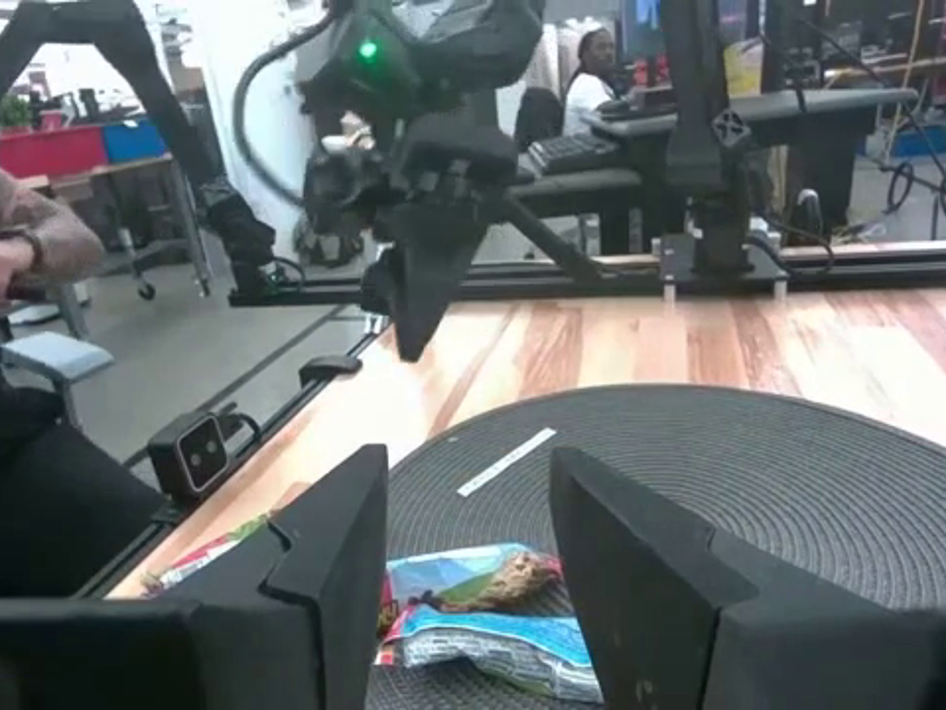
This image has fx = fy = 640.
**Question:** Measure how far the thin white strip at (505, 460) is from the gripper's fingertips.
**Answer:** 341 mm

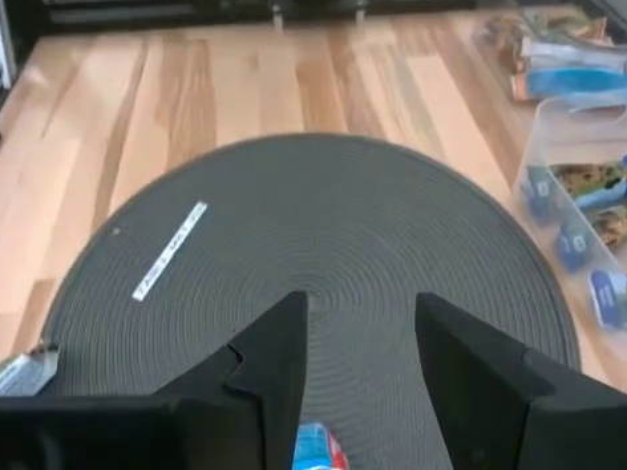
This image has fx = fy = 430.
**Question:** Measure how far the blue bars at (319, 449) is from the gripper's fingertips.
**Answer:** 162 mm

